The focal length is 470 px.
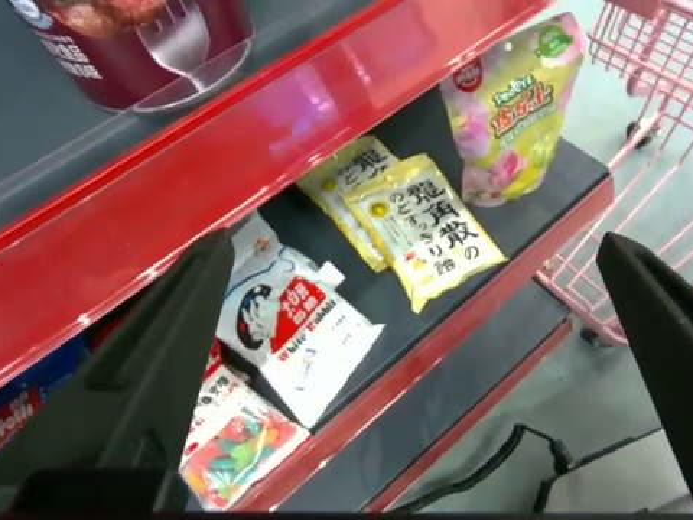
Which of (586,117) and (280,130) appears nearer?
(280,130)

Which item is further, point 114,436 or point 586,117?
point 586,117

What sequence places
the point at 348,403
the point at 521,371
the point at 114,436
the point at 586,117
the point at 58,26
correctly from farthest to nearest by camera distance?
the point at 586,117, the point at 521,371, the point at 348,403, the point at 58,26, the point at 114,436

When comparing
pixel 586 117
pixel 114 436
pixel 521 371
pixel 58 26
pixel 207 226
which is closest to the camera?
pixel 114 436

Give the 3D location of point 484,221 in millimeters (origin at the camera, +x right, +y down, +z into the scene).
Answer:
(179, -49, 613)

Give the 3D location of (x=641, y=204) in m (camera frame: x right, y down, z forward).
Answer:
(0.713, -0.134, 1.108)

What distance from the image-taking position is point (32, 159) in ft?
0.551

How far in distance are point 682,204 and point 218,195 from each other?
1.271m

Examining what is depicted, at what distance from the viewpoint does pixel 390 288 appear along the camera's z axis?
58.4 cm

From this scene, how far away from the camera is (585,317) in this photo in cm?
91.0

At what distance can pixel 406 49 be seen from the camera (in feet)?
0.650

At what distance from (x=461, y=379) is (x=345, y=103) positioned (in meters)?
0.806

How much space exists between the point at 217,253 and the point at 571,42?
527mm

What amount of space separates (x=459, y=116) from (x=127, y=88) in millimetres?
413

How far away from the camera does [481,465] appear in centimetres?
90.4

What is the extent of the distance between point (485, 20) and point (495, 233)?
16.45 inches

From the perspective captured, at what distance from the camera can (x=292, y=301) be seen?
55.0 cm

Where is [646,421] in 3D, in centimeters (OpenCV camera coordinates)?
(59.0, 31.8, 89.4)

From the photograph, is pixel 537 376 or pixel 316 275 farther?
pixel 537 376

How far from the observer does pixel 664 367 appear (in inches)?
3.91

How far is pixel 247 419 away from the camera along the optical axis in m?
0.518

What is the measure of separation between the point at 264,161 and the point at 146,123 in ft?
0.134

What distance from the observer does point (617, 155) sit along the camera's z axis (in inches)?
46.08
